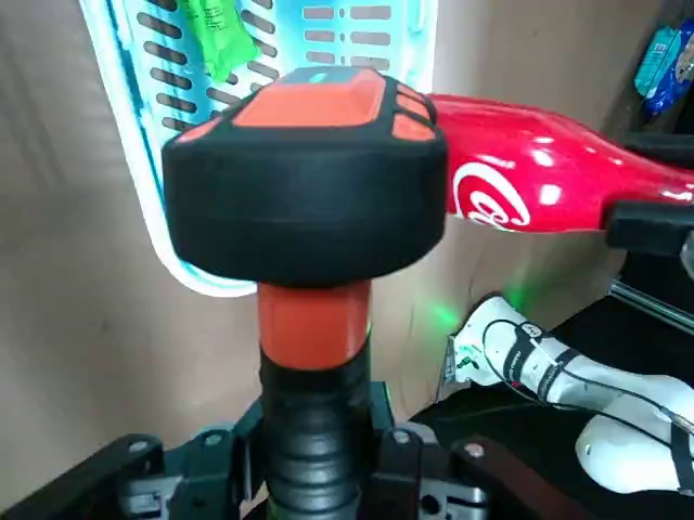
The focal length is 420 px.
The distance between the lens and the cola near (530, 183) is 13.2 cm.
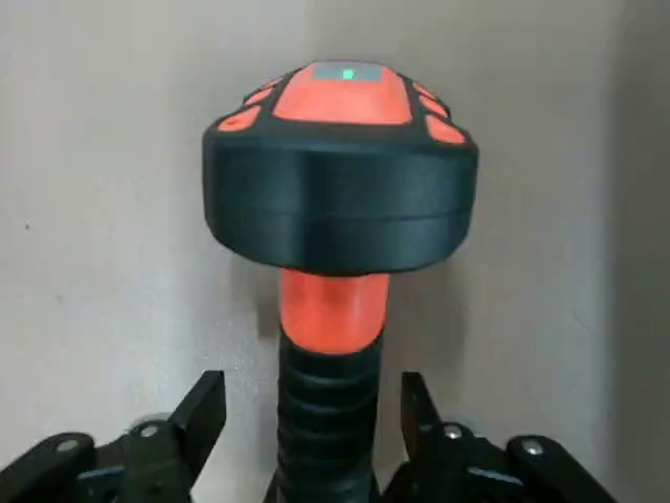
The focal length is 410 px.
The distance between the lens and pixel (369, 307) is 11.2 cm.
